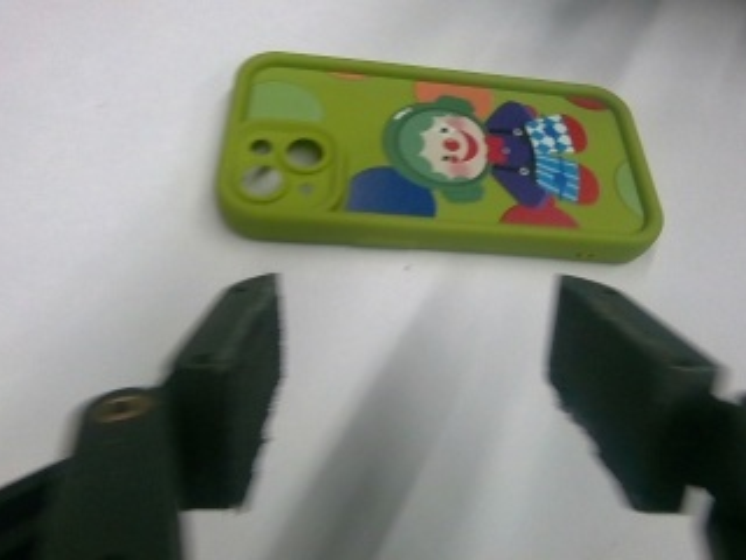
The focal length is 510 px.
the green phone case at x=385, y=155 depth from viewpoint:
6.9 inches
